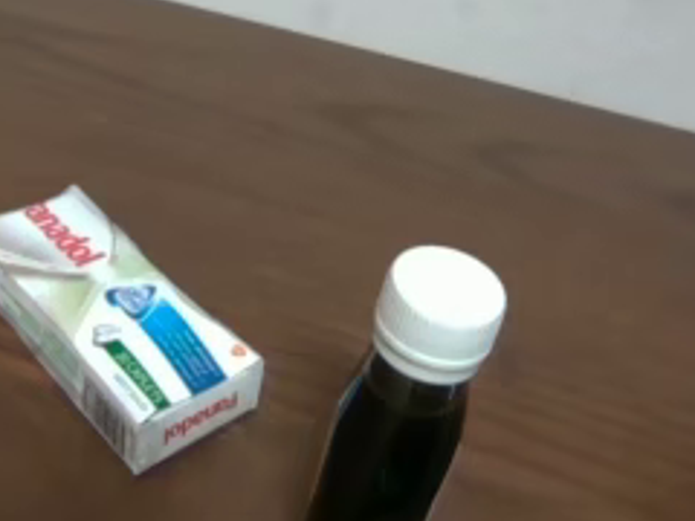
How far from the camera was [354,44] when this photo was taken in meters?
0.606

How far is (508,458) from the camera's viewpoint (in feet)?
1.136

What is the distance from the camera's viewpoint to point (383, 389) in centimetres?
23.4

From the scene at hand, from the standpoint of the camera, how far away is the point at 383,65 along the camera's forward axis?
0.593 metres

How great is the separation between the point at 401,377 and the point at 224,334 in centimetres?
9.8

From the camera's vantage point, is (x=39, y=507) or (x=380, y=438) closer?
(x=380, y=438)

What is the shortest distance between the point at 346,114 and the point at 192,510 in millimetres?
287

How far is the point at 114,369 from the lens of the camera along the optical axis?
294 millimetres

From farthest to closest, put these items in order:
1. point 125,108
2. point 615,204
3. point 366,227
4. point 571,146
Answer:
1. point 571,146
2. point 615,204
3. point 125,108
4. point 366,227

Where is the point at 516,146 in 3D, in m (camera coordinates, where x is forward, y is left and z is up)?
(0.543, -0.096, 0.066)

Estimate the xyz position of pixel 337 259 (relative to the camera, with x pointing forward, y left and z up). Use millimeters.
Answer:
(420, 5, 1)

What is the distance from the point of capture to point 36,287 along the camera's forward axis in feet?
1.045

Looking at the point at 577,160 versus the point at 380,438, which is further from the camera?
the point at 577,160

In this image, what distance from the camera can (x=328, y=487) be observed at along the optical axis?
0.843 feet

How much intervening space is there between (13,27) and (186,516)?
34.8 cm

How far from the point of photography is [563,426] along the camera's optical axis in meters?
0.367

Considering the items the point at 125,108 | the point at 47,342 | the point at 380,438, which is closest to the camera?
the point at 380,438

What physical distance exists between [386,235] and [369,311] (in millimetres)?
59

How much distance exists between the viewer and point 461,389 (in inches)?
9.34

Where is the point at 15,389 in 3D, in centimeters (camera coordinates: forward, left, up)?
(31.8, 11.3, -4.3)

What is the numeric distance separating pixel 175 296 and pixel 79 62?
244mm

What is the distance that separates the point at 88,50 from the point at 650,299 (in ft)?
1.081

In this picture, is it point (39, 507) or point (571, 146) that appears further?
point (571, 146)
